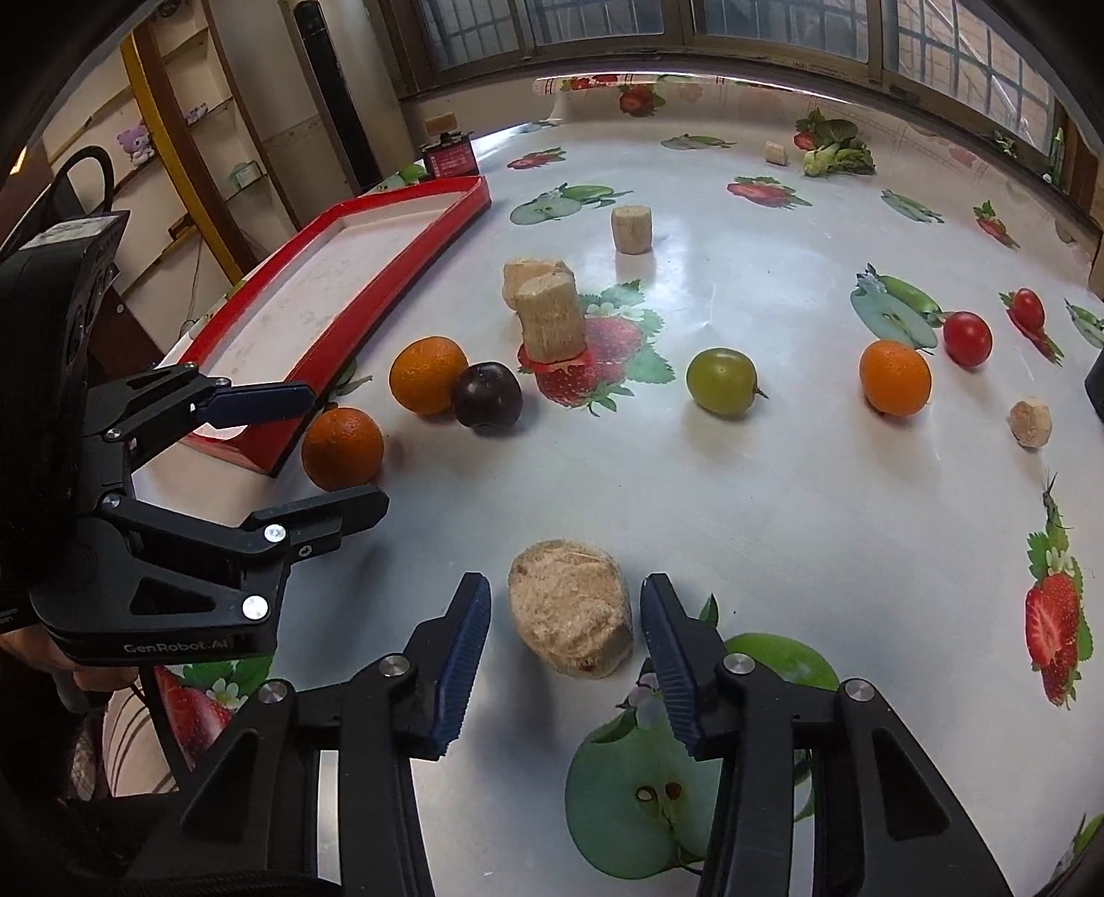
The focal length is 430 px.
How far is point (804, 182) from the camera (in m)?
0.29
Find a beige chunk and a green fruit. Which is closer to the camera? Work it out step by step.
Beige chunk: at (571, 626), depth ≈ 10.1 cm
Green fruit: at (722, 380), depth ≈ 14.6 cm
Compare the depths: 10.1 < 14.6
Closer: beige chunk
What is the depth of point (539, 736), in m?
0.11
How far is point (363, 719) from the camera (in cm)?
6.0
